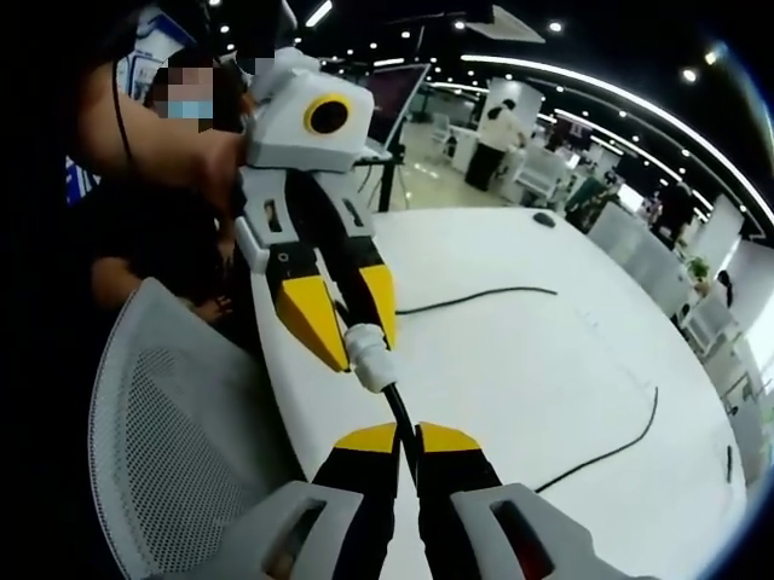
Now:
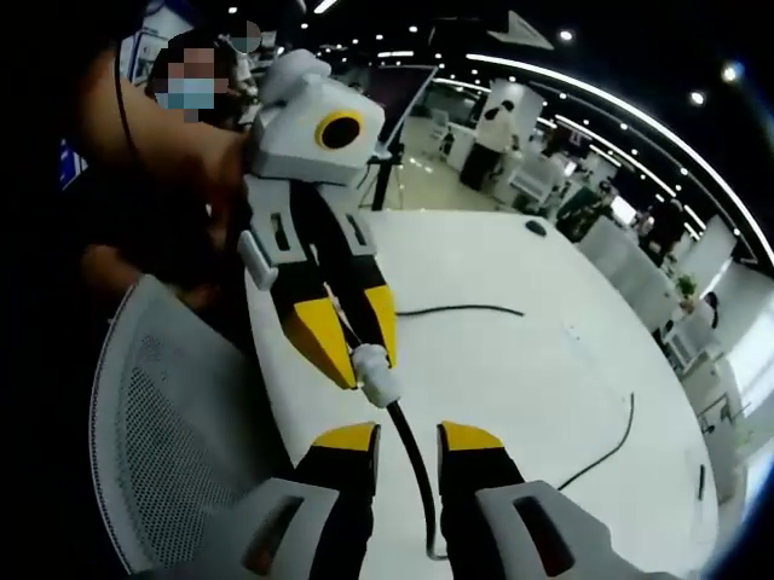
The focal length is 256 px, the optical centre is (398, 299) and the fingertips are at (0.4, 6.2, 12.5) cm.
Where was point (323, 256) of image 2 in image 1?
[317, 237]
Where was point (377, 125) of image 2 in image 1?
[367, 109]
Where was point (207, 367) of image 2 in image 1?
[214, 371]
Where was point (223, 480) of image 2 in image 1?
[233, 488]
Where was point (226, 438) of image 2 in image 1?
[237, 445]
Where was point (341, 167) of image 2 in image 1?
[333, 152]
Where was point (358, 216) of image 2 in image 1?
[356, 201]
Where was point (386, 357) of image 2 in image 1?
[383, 338]
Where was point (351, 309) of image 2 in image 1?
[348, 291]
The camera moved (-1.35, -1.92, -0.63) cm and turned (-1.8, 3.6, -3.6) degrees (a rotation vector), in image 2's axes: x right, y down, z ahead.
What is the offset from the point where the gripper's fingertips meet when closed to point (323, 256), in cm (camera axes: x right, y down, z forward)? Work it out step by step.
In image 1: (317, 237)
Lens distortion: small
Without the rotation = (317, 237) rotated by (1.8, -3.6, 3.6) degrees = (303, 221)
Parallax in y = 221 − 256 = -35 px
Pixels from centre = 221 − 299 = -78 px
Depth = (focal length × move down − pixels from centre × move ahead) / parallax = (256 × (-1.92) − (-78) × (-0.63)) / (-35) = (-491.52 − 49.14) / (-35) = -540.66 / (-35) = 15.4 cm
Right of the camera ≈ -4.7 cm
Down from the camera ≈ -2.7 cm
Offset = (right, down, depth) − fingertips = (-4.7, -2.7, 15.4) − (0.4, 6.2, 12.5) = (-5.1, -8.9, 2.9) cm
If I closed now, would that point be between the fingertips? no
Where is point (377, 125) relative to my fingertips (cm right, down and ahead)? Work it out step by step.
In image 1: (367, 109)
Lens distortion: too large to triangulate
Estimated depth ≈ 13.4 cm
Right of the camera ≈ -1.3 cm
Down from the camera ≈ -11.0 cm
Offset = (right, down, depth) − fingertips = (-1.3, -11.0, 13.4) − (0.4, 6.2, 12.5) = (-1.7, -17.2, 0.9) cm
If I closed now, would that point be between the fingertips? no
